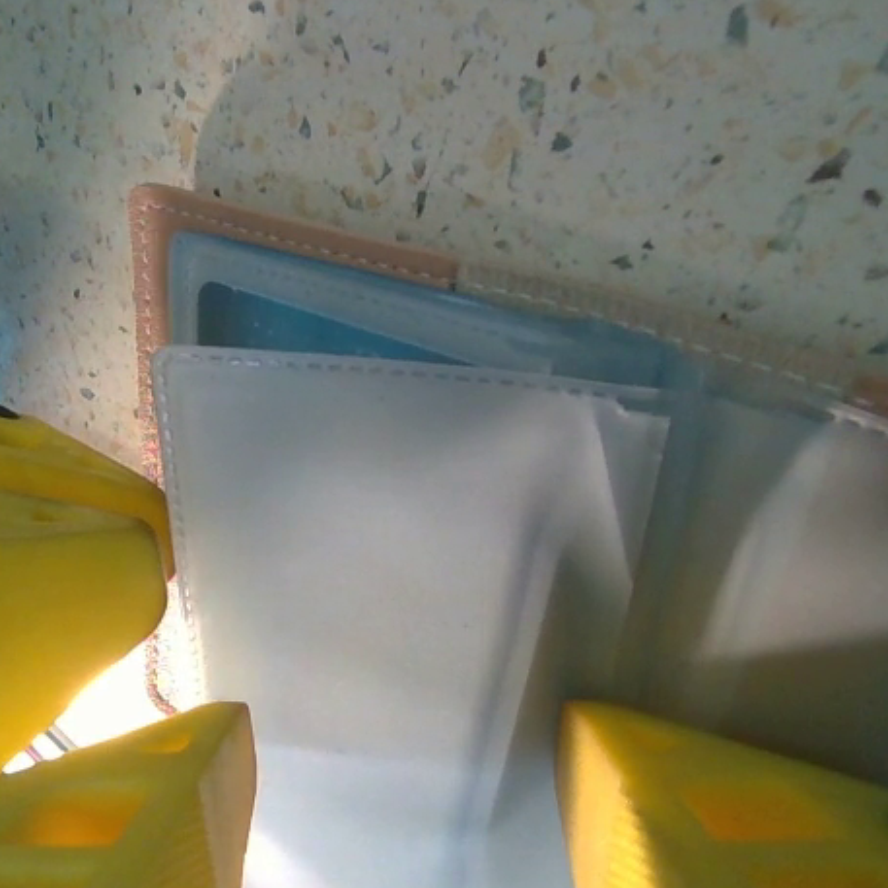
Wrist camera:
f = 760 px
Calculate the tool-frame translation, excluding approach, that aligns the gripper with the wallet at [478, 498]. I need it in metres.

right by 0.008 metres; up by 0.029 metres

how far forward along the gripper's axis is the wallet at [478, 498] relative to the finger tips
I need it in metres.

0.008 metres

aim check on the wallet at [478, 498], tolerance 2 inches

yes

